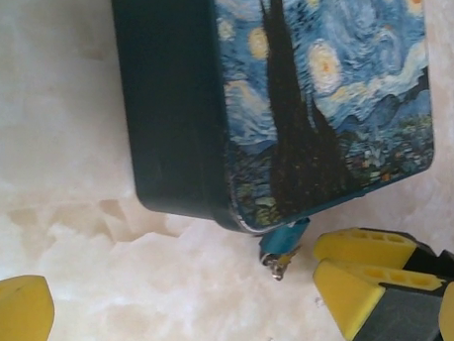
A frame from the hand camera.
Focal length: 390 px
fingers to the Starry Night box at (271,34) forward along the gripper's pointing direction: 0.08m
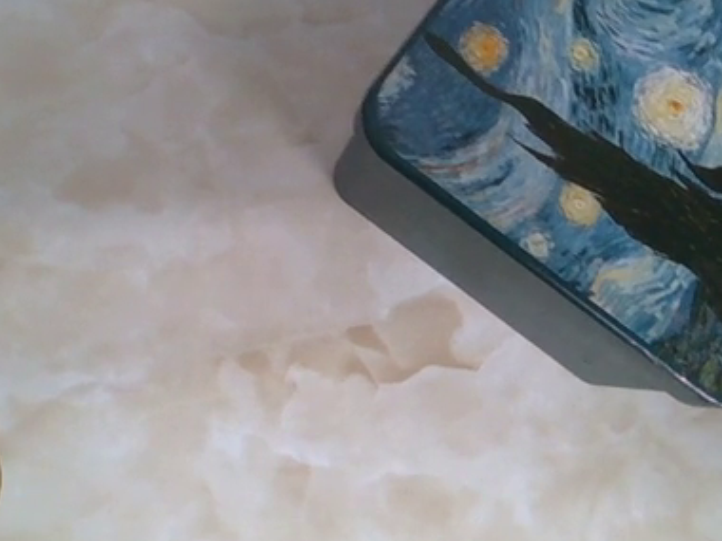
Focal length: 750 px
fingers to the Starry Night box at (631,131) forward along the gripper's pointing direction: 0.11m
